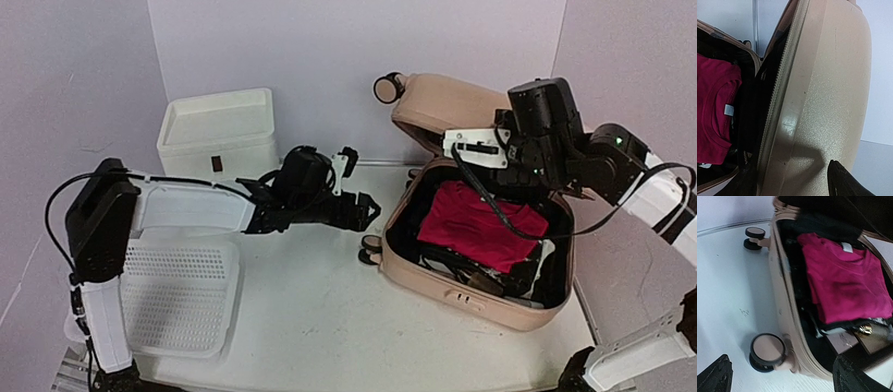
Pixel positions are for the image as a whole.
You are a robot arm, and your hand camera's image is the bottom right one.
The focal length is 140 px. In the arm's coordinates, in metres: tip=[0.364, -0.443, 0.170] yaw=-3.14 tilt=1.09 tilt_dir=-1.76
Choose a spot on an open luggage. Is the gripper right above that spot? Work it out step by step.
Open luggage: at (779, 290)
Spot straight below the gripper: (752, 370)
Gap right in the image ≈ 0.019 m
Gap up in the image ≈ 0.118 m
Image right, in the arm's axes = (cos(yaw), sin(yaw)) = (cos(-3.14), sin(-3.14)) = (-1.000, -0.002)
Image up, in the arm's axes = (-sin(yaw), cos(yaw)) = (0.002, -1.000)
Move = gap right × image right + gap up × image up = 0.019 × (-1.000, -0.002) + 0.118 × (0.002, -1.000) = (-0.019, -0.118) m
Goal = tip + move = (0.364, -0.443) + (-0.019, -0.118) = (0.345, -0.561) m
Length of the move = √((-0.019)² + (-0.118)²) = 0.120 m
Lined up (within 0.02 m)? 0.120 ≥ 0.02, so no
